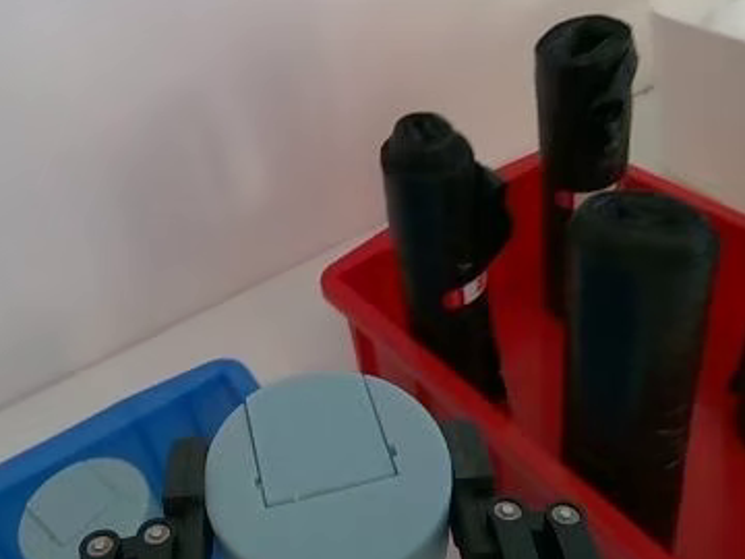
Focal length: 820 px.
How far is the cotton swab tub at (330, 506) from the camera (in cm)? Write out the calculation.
True span ≈ 4.9 cm
Opposite edges: (208, 512), (449, 490)
Span in pixels = √((449 - 208)² + (512 - 490)²) = 242 px
Depth = focal length · true span / span in pixels = 820 · 4.9 / 242 = 16.6 cm
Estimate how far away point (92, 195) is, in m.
0.440
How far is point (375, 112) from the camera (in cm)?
51.3
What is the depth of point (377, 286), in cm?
41.9
